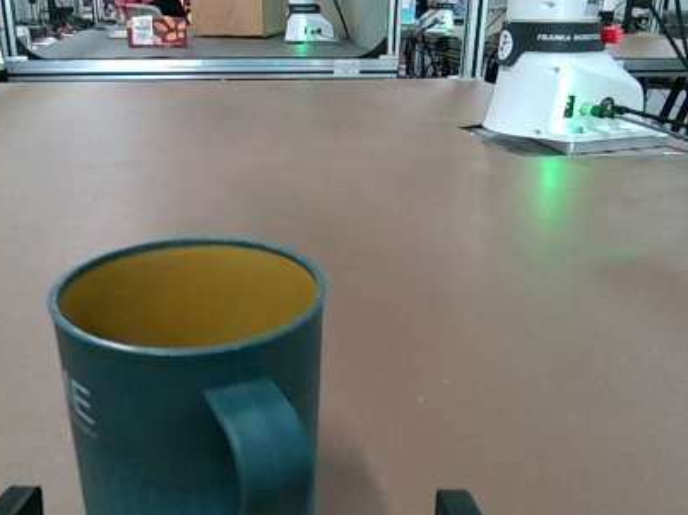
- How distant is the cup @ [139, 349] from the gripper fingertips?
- ~4.5 cm.
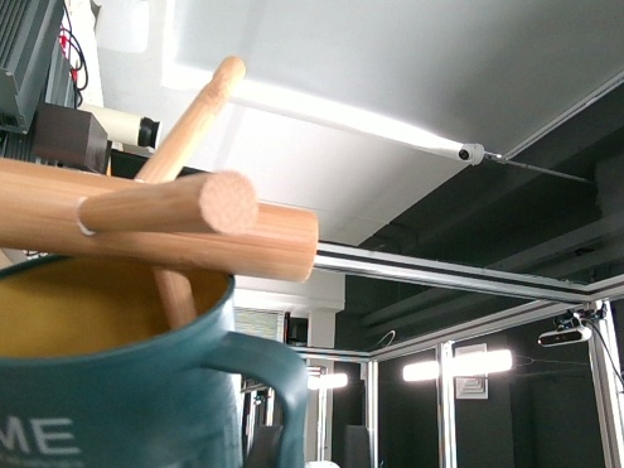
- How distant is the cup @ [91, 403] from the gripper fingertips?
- ~7.7 cm.
